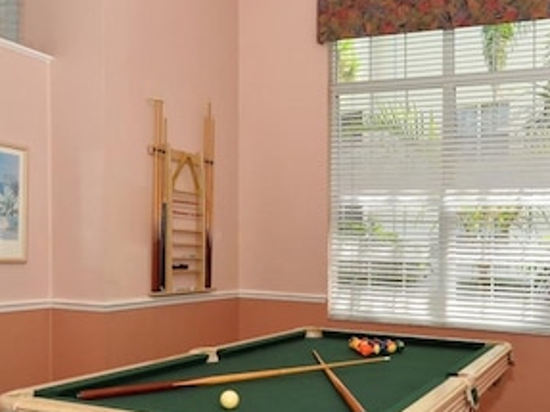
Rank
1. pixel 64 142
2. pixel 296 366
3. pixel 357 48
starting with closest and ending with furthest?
1. pixel 296 366
2. pixel 64 142
3. pixel 357 48

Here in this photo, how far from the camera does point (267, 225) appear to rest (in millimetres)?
4919

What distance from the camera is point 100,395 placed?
192 cm

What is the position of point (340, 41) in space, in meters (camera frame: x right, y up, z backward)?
(0.47, 1.16, -4.75)

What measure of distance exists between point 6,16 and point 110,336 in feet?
6.51

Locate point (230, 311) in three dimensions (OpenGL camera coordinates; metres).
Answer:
(-0.33, -0.80, -4.88)

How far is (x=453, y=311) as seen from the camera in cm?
427

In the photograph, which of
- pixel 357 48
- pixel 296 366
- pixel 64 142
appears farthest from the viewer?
pixel 357 48

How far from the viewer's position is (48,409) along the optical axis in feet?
5.64

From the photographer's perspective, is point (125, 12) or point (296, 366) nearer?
point (296, 366)

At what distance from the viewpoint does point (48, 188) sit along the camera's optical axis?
3.94 meters

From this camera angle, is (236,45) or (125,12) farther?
(236,45)

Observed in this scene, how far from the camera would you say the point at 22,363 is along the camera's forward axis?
374cm

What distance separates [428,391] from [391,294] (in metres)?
2.61

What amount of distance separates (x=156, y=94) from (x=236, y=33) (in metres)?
1.18

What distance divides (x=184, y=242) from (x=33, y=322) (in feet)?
3.54

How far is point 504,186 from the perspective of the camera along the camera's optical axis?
4174mm

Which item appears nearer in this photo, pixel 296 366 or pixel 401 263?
pixel 296 366

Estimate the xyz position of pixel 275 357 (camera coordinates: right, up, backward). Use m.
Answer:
(0.00, -0.66, -2.79)

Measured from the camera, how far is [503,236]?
13.6ft

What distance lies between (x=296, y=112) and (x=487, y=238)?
5.48ft

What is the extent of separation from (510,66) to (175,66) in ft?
7.11

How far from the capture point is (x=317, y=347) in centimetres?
307
